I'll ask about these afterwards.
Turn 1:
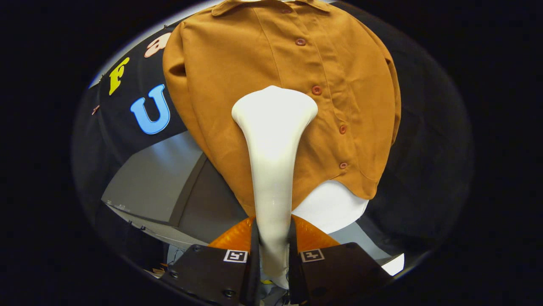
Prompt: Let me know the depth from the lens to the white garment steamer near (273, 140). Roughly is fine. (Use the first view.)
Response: 13 centimetres

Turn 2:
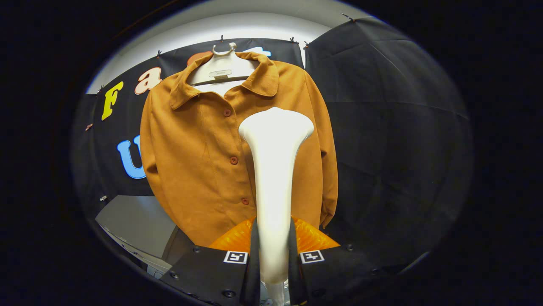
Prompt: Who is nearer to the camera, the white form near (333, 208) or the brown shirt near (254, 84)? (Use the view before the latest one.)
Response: the brown shirt

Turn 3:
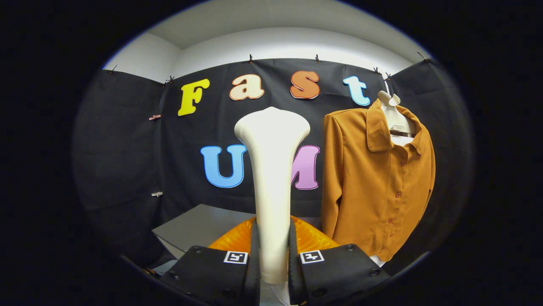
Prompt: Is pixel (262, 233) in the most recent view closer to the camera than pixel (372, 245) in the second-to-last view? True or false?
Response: true

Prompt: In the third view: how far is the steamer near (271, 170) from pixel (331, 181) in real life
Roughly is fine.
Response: 22 centimetres

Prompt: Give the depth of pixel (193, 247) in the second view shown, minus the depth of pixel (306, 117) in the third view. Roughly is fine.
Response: -75 centimetres

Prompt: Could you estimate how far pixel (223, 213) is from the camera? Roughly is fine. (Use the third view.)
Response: 48 centimetres

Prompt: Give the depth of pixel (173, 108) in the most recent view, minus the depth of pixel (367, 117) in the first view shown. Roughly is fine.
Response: 62 centimetres

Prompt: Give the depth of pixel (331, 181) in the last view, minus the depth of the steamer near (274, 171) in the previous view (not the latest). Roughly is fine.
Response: 17 centimetres

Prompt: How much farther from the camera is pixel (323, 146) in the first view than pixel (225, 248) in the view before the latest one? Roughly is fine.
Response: 14 centimetres

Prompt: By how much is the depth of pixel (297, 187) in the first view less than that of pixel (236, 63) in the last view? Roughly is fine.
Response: 51 centimetres

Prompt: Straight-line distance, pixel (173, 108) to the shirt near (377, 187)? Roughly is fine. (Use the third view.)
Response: 131 centimetres

